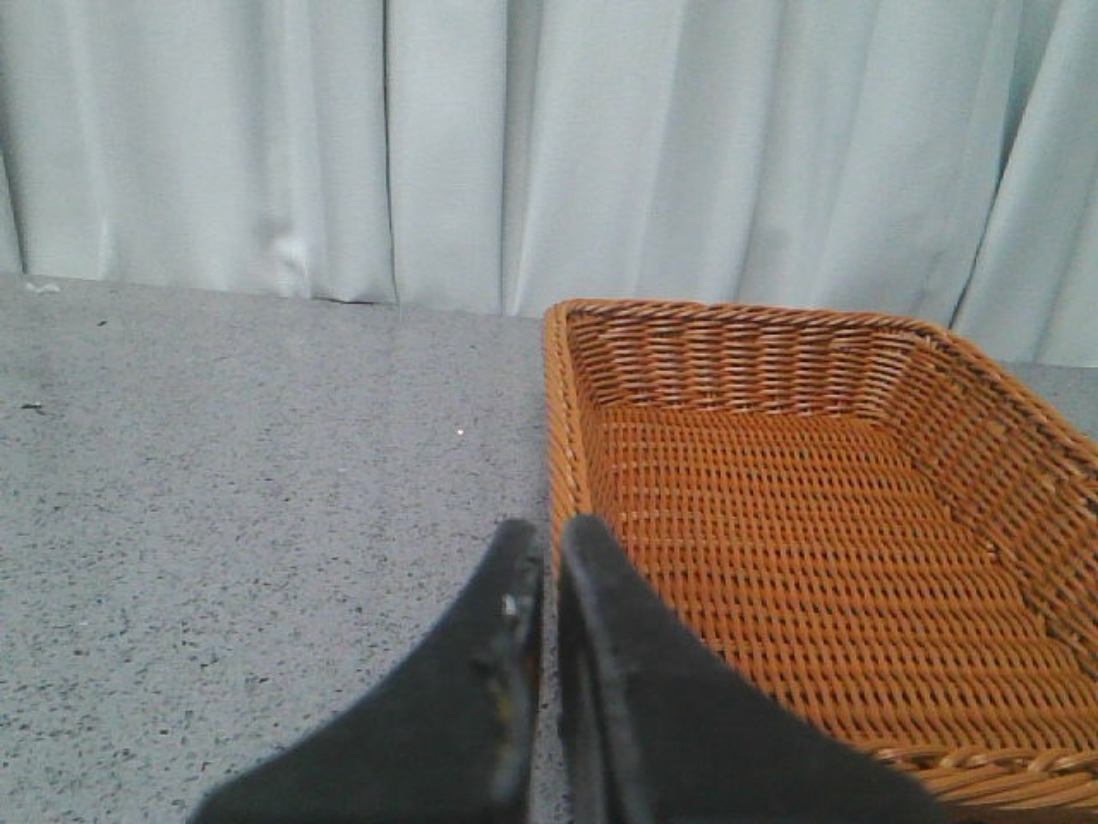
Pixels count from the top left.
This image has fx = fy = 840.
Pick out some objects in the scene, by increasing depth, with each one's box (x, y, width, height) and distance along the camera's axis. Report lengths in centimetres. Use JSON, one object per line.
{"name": "brown wicker basket", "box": [546, 300, 552, 522], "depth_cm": 40.2}
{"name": "white curtain", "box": [0, 0, 1098, 366], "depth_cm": 57.6}

